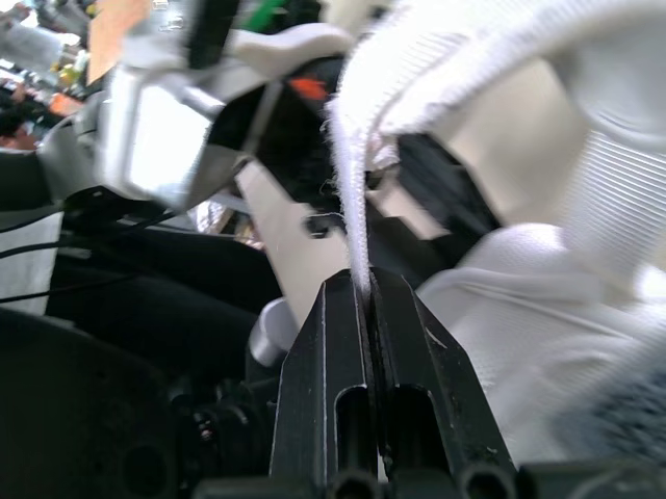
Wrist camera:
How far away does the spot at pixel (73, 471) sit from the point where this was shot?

~8.6 in

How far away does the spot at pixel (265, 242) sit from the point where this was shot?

~12.9 in

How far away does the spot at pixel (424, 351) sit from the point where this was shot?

~2.5 in

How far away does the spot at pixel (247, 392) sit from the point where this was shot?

~15.2 in

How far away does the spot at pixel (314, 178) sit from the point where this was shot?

~6.6 in

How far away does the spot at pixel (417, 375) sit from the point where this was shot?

~2.4 in

